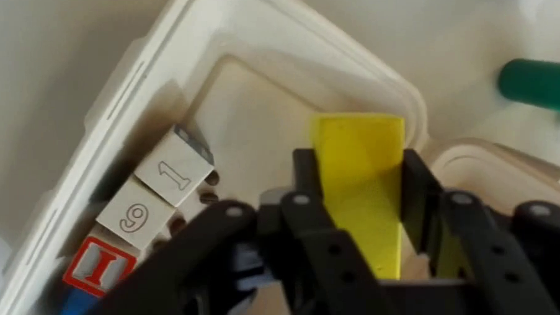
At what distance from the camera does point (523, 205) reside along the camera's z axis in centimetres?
12.5

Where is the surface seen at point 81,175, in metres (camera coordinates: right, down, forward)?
(-0.098, 0.009, 0.223)

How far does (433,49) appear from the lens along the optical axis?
29.5 centimetres

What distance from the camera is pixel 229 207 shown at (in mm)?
120

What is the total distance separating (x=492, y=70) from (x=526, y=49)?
28 millimetres

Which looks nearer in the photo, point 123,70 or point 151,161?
point 123,70

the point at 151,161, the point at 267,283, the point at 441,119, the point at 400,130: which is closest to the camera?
the point at 267,283

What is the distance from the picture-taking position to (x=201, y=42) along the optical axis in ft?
0.811

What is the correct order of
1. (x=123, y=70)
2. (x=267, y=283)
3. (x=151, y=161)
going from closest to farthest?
(x=267, y=283), (x=123, y=70), (x=151, y=161)

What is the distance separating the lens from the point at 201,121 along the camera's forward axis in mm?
266

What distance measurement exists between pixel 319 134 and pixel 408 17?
167 millimetres

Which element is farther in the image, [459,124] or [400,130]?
[459,124]

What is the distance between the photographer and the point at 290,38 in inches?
9.44

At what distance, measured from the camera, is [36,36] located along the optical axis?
235 mm

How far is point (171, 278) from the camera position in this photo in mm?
95

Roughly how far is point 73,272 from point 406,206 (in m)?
0.183

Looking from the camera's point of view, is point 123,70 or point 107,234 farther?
point 107,234

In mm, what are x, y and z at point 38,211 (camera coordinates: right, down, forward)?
(-140, 31, 262)

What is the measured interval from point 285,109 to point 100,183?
0.375ft

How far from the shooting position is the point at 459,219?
11.8 centimetres

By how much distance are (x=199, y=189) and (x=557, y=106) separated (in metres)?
0.221

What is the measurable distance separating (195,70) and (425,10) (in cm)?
15.0

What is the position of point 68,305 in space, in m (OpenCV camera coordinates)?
(-0.118, 0.083, 0.256)
